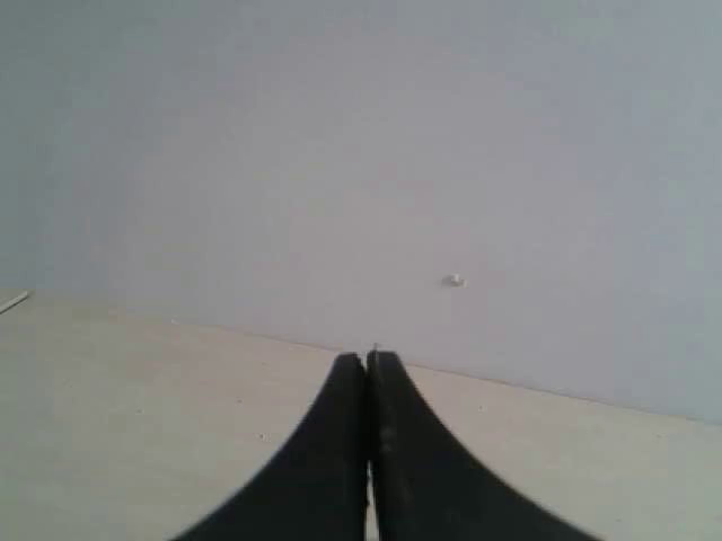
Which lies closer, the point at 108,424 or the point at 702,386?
the point at 108,424

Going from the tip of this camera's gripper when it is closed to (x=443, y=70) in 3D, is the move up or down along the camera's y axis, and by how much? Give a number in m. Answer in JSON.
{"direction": "up", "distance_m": 0.221}

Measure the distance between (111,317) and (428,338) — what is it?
0.396 metres

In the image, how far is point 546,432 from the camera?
629 mm

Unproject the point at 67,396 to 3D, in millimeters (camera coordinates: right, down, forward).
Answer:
(-271, 141, 521)

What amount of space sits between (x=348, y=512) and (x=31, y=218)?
0.723 metres

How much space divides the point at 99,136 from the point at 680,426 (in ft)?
2.589

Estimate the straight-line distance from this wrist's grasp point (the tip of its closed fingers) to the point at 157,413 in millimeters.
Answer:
463

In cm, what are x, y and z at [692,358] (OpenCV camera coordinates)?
(41.7, 14.3, 70.3)

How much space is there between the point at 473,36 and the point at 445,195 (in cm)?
17.4

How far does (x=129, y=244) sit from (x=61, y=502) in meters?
0.340

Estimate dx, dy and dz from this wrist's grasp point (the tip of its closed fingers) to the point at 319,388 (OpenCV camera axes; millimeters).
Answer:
(-46, 130, 506)

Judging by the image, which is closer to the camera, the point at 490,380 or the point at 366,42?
the point at 366,42

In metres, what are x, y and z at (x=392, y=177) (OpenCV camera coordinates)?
(0.038, -0.078, 0.645)

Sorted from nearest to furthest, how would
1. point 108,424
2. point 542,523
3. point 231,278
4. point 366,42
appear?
point 542,523 < point 108,424 < point 366,42 < point 231,278

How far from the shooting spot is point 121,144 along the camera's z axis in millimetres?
638

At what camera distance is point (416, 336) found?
0.704 meters

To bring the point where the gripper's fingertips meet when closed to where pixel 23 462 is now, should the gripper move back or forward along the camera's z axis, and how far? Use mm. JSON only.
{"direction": "forward", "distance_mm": 310}

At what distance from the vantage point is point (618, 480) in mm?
564

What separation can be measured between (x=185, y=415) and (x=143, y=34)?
0.398m

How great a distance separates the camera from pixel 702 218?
0.647 m

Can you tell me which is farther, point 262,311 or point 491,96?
point 262,311

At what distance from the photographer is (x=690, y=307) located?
681 millimetres

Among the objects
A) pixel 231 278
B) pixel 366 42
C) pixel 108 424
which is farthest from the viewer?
pixel 231 278

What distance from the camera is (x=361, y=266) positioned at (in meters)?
0.679

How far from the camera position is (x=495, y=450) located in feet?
1.880

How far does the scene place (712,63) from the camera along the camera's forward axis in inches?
23.25
